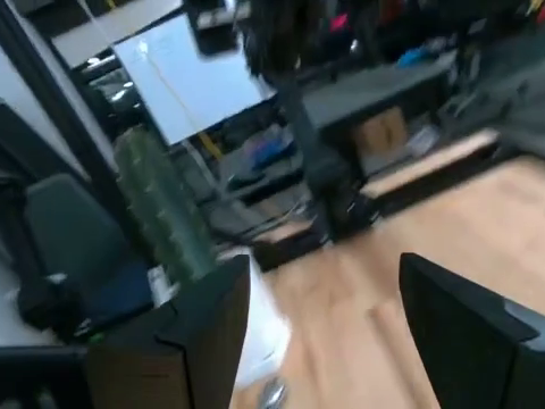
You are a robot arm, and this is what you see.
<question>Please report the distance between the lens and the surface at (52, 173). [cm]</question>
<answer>About 305.7 cm from the camera.</answer>
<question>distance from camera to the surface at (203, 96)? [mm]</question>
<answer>3300 mm from the camera.</answer>
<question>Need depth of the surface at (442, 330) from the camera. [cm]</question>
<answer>The depth is 7.8 cm.</answer>
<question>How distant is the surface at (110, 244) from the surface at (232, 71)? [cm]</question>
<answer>Roughly 189.8 cm.</answer>
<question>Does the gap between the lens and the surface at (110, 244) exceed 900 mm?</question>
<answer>Yes</answer>
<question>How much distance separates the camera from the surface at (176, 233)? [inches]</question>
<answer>Somewhere near 17.9 in.</answer>
